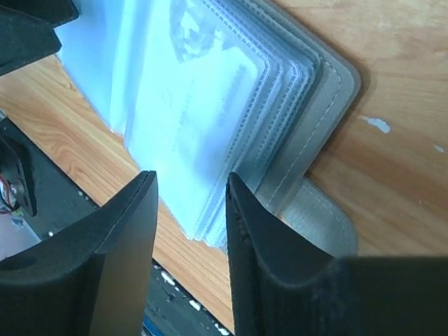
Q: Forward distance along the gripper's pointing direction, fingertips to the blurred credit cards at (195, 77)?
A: 0.023 meters.
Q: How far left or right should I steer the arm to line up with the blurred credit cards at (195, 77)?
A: Right: 0.003 meters.
